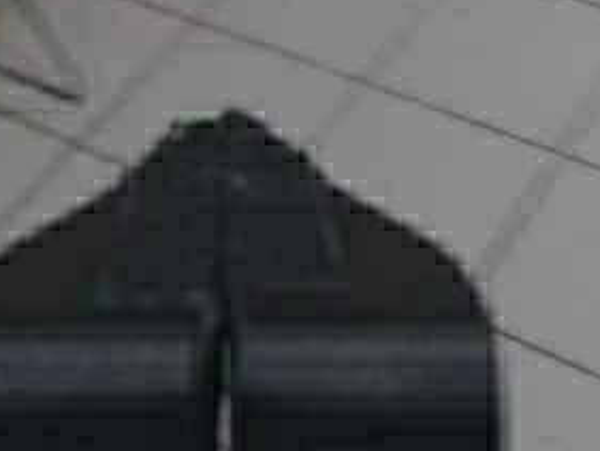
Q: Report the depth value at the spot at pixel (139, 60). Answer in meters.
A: 1.79 m
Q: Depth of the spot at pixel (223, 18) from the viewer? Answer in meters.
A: 1.83 m
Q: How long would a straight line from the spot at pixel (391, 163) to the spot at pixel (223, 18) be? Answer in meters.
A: 0.35 m
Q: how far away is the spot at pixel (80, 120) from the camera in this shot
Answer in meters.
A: 1.73 m
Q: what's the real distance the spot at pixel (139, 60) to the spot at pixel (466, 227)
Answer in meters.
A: 0.51 m
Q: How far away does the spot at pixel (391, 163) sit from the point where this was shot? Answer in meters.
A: 1.62 m
